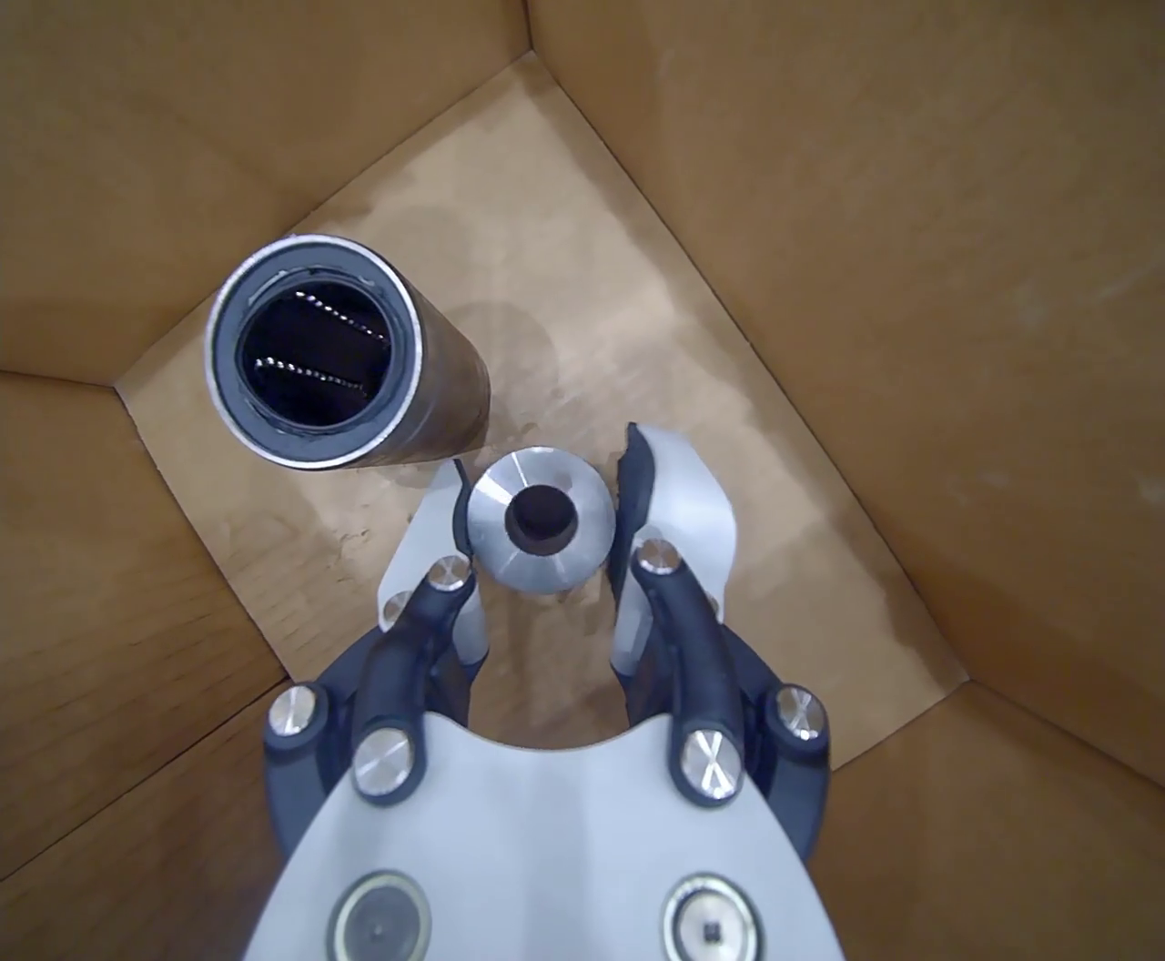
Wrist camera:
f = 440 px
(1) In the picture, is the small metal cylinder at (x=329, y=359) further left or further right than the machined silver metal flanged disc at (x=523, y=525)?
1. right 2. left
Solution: 2
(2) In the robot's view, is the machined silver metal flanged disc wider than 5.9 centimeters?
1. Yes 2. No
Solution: 2
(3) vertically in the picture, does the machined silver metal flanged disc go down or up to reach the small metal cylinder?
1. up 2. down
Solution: 1
